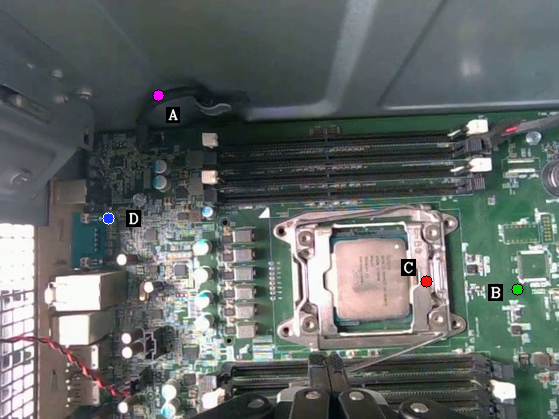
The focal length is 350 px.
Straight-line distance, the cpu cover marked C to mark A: 164 millimetres.
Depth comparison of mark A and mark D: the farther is mark D.
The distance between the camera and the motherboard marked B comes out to 188 millimetres.
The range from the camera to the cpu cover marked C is 184 millimetres.
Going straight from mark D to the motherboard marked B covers 234 millimetres.
